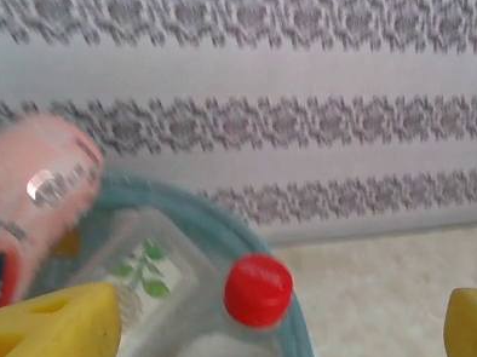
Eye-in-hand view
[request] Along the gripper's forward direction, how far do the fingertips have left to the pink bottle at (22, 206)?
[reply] Around 136 millimetres
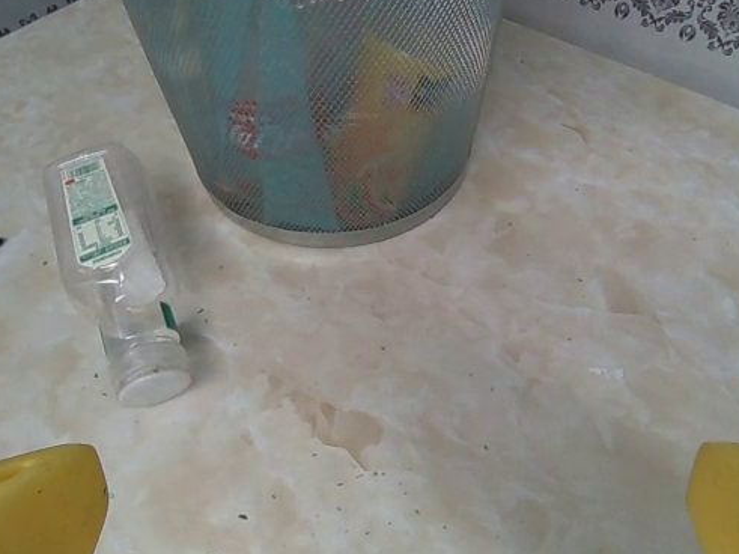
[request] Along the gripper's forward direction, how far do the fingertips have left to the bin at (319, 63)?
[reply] Around 226 millimetres
